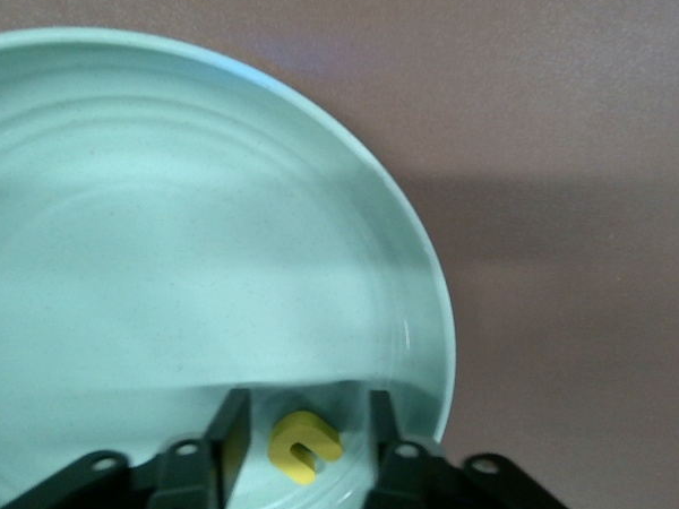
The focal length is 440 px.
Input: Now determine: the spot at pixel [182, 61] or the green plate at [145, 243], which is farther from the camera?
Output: green plate at [145, 243]
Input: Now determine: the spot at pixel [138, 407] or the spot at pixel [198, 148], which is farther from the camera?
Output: spot at pixel [138, 407]
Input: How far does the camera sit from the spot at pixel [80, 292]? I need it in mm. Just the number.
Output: 144
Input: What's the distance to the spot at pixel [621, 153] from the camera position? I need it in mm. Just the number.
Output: 149
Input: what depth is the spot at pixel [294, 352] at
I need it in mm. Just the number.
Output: 155
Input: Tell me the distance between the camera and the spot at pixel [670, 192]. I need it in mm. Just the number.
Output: 155
